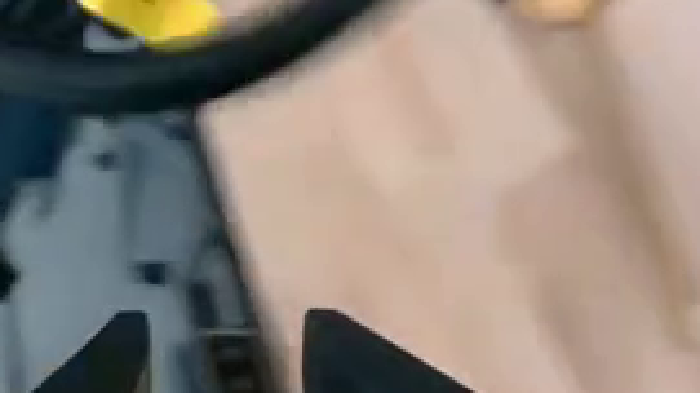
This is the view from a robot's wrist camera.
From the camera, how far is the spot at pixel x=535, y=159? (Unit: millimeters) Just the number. 379
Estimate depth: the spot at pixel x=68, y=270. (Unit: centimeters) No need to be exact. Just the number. 222
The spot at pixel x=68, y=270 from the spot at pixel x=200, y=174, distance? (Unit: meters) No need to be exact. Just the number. 1.83
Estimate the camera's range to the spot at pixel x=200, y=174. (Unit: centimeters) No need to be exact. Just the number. 54
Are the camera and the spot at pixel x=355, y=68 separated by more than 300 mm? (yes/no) Yes
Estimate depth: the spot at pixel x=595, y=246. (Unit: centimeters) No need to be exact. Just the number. 36
